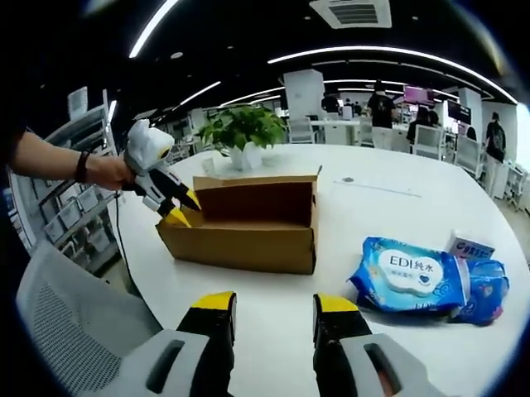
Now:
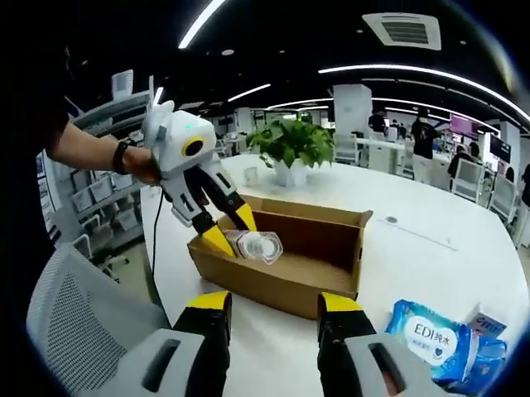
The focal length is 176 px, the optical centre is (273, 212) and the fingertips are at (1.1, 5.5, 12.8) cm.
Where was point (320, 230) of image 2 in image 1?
[275, 191]
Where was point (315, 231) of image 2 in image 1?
[270, 193]
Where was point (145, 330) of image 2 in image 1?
[131, 325]
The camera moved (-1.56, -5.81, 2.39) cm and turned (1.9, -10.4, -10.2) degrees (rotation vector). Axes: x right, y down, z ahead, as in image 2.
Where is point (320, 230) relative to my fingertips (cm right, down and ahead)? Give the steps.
Match in image 1: (275, 191)
Lens distortion: small
Corrected for the turn = (275, 191) rotated by (-1.9, 10.4, 10.2) degrees = (310, 200)
Shift in y = 200 - 230 = -30 px
Pixels from centre = 200 - 212 = -12 px
Depth = (focal length · move down - pixels from centre · move ahead) / shift = (176 · (-5.81) - (-12) · 2.39) / (-30) = (-1022.56 - (-28.68)) / (-30) = -993.88 / (-30) = 33.1 cm
Right of the camera ≈ 9.2 cm
Down from the camera ≈ 3.5 cm
From the fingertips = (right, down, depth) - fingertips = (9.2, 3.5, 33.1) - (1.1, 5.5, 12.8) = (8.1, -2.0, 20.3) cm
If I closed now, would that point be between the fingertips? no
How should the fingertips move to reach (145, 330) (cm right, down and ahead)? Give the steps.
Match in image 1: (131, 325)
Lens distortion: too large to triangulate
Depth by eye ≈ 18.0 cm
Right of the camera ≈ -21.0 cm
Down from the camera ≈ 19.4 cm
From the fingertips = (right, down, depth) - fingertips = (-21.0, 19.4, 18.0) - (1.1, 5.5, 12.8) = (-22.1, 13.9, 5.2) cm
If I closed now, would that point be between the fingertips? no
